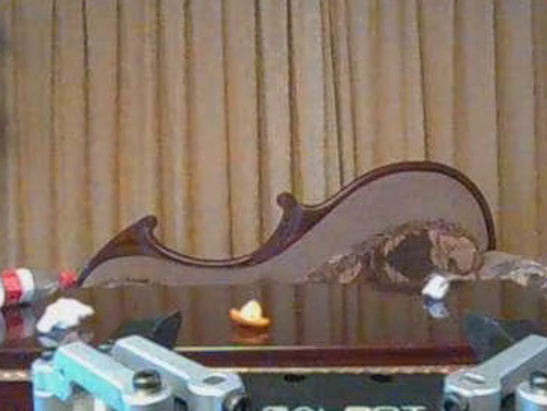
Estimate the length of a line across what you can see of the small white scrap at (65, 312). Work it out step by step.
True size ~ 7.3 cm
Edge pixels: (42, 318), (92, 306)
Size in the image = sqrt((92 - 42)**2 + (318 - 306)**2) = 51 px
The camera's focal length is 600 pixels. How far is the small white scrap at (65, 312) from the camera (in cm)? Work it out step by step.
Distance = focal length * true size / size in the image = 600 * 7.3 / 51 = 85.9 cm
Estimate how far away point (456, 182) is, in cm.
234.6
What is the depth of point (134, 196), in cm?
293.6
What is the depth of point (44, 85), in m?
2.970
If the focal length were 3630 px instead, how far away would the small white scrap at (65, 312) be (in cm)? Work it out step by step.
Distance = focal length * true size / size in the image = 3630 * 7.3 / 51 = 519.6 cm
